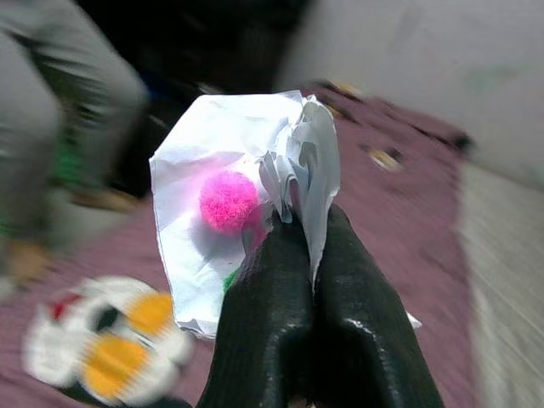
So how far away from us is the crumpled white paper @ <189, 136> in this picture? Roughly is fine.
0.12 meters.

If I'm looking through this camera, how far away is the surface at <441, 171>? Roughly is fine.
1.00 meters.

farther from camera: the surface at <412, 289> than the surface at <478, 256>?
No.

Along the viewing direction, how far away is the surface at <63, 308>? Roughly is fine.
0.42 meters.

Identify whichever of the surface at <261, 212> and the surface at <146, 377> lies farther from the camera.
The surface at <146, 377>.

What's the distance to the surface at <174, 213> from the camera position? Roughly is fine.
0.12 meters.

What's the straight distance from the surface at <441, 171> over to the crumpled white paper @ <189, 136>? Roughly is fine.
1.02 meters.

